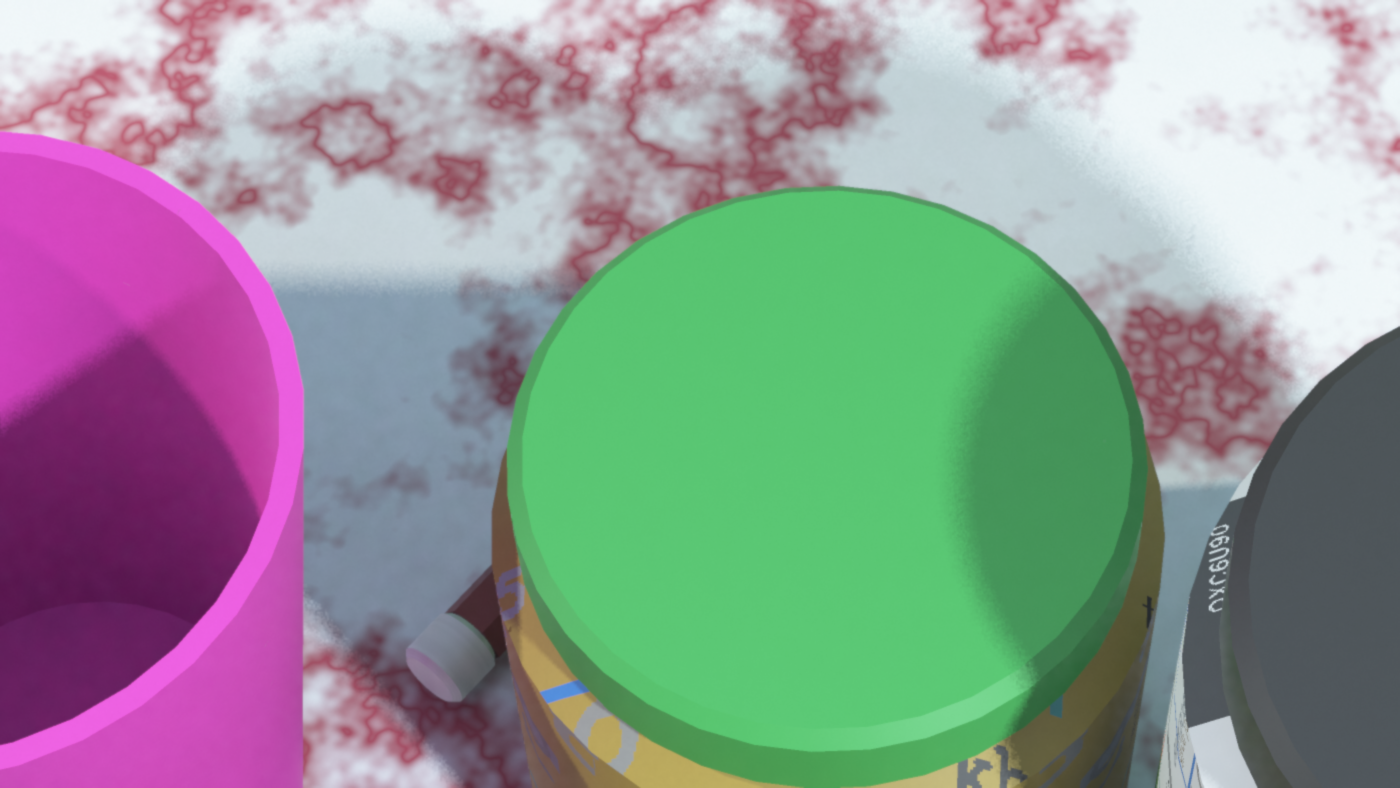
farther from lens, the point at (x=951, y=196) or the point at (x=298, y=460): the point at (x=951, y=196)
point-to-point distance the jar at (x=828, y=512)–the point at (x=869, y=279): 3.3 centimetres
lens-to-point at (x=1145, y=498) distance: 47.6 centimetres
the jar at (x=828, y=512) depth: 45.7 centimetres
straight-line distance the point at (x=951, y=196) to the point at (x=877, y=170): 1.3 centimetres
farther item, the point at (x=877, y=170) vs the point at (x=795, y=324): the point at (x=877, y=170)
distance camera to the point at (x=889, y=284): 47.2 centimetres
